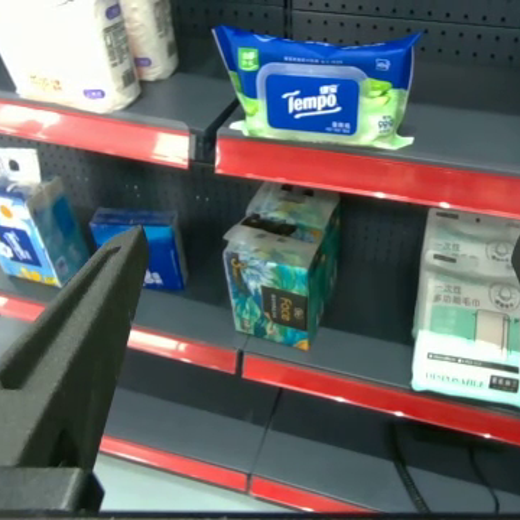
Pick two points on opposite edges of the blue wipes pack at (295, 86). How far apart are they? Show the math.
True size ~ 17.9 cm
Edges: (233, 84), (408, 92)
Size in the image = sqrt((408 - 233)**2 + (92 - 84)**2) = 175 px
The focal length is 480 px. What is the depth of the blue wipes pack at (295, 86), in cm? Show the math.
Depth = focal length * true size / size in the image = 480 * 17.9 / 175 = 49.1 cm
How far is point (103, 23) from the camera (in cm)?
49.7
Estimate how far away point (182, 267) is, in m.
0.854
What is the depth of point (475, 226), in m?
0.836
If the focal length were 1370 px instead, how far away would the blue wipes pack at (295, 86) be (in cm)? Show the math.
Depth = focal length * true size / size in the image = 1370 * 17.9 / 175 = 140.1 cm
